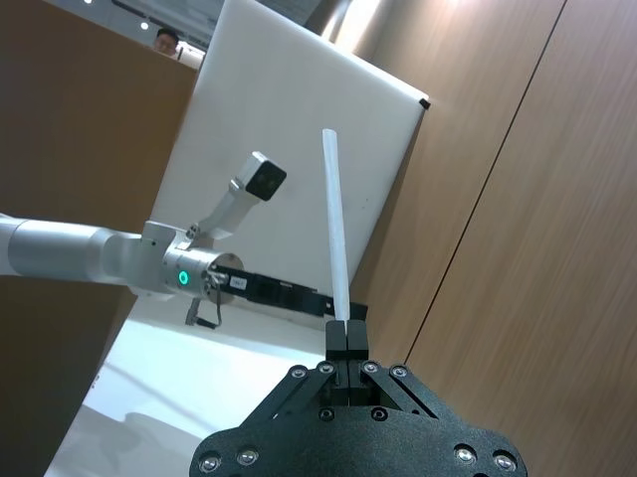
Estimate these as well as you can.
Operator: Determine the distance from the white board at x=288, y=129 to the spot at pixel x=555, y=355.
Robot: The white board at x=288, y=129 and the spot at pixel x=555, y=355 are 667 mm apart.
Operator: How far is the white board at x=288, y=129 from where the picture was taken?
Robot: In camera coordinates, the white board at x=288, y=129 has a depth of 879 mm.
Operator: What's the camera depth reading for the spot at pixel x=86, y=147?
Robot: The spot at pixel x=86, y=147 lies at roughly 765 mm from the camera.
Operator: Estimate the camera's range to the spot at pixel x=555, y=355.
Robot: The depth of the spot at pixel x=555, y=355 is 471 mm.
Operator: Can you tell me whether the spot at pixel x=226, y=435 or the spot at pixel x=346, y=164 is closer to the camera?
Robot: When the spot at pixel x=226, y=435 and the spot at pixel x=346, y=164 are compared by distance to the camera, the closer is the spot at pixel x=226, y=435.
